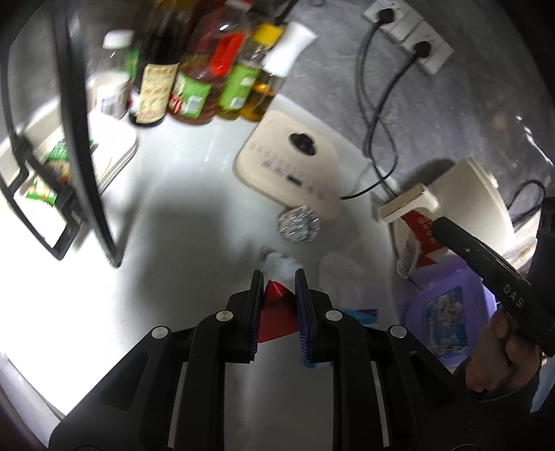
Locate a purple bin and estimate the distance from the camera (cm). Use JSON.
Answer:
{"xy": [447, 308], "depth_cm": 22.8}

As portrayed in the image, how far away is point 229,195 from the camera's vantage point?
264 millimetres

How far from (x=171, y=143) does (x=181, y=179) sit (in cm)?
6.8

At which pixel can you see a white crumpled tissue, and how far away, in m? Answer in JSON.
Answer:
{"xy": [283, 265], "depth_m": 0.248}

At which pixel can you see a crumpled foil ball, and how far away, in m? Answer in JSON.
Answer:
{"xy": [299, 223], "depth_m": 0.256}

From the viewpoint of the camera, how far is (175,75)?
8.67 inches

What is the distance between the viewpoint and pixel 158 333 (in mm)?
63

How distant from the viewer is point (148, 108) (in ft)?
0.72

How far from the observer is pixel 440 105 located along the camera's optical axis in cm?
30.0

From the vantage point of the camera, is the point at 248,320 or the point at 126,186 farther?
the point at 126,186

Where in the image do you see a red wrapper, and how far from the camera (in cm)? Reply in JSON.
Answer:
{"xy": [277, 314], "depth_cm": 11.1}

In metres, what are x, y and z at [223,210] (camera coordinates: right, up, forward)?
(-0.063, 0.015, 0.248)

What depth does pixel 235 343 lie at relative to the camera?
0.07 m

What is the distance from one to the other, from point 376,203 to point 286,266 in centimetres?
33.0

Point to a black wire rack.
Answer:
[69, 138]

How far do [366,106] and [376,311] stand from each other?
0.38 metres

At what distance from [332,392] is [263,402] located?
8.9 centimetres

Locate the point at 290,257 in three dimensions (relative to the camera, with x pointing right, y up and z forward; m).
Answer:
(0.017, -0.042, 0.261)

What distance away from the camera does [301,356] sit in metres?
0.20

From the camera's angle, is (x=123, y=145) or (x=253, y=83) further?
(x=253, y=83)

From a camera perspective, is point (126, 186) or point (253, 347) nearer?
point (253, 347)

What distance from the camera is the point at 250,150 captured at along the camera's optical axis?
28.6cm

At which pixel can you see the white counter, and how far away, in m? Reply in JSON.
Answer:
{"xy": [156, 277], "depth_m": 0.171}
